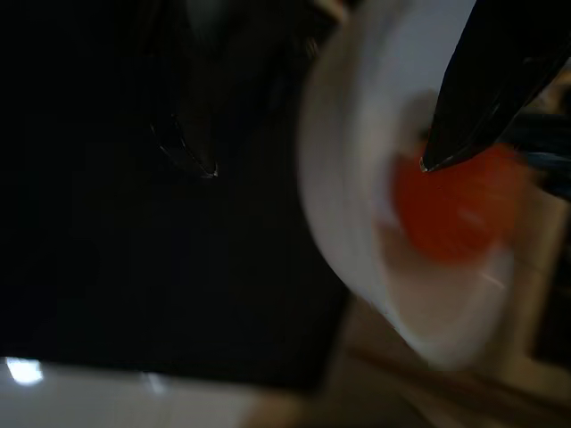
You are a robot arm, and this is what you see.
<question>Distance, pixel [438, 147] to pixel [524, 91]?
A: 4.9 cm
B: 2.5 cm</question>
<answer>B</answer>
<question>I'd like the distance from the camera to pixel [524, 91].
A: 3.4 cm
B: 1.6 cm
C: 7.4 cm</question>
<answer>C</answer>
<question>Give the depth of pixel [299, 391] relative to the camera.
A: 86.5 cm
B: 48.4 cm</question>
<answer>A</answer>
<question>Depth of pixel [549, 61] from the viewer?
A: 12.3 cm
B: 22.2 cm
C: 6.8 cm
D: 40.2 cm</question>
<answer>C</answer>
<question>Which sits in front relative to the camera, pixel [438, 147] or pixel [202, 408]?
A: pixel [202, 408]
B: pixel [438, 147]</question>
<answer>B</answer>
